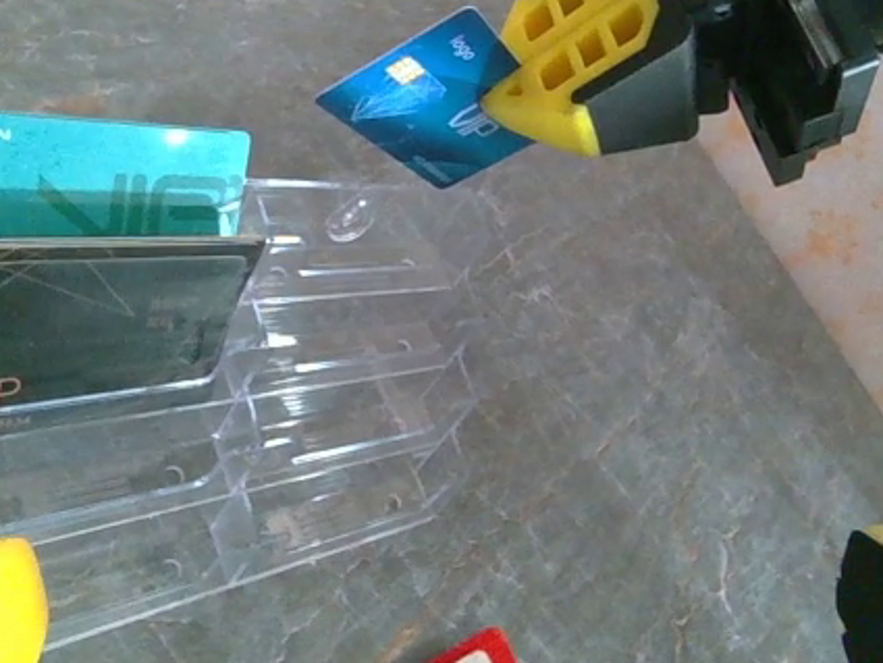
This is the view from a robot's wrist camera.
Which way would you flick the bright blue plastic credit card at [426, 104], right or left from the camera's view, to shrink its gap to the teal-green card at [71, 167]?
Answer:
left
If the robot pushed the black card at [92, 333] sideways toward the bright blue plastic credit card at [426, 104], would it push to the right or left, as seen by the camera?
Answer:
right
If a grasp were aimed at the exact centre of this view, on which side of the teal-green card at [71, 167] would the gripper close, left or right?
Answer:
right
